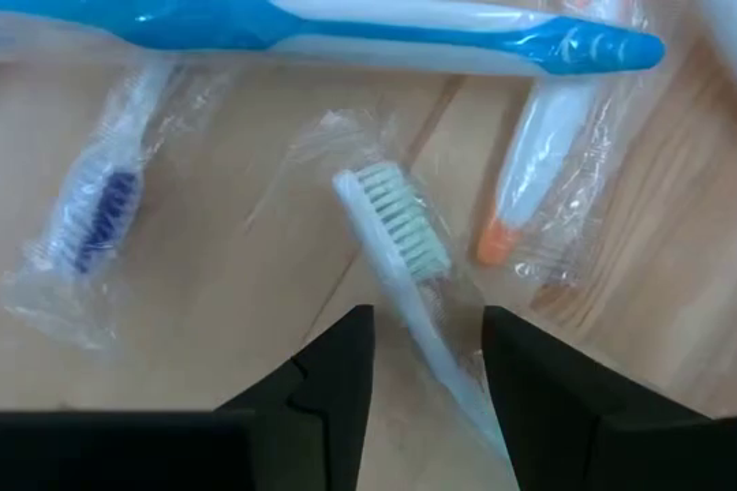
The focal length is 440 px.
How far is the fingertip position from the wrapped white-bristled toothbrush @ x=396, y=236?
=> 2.3 cm
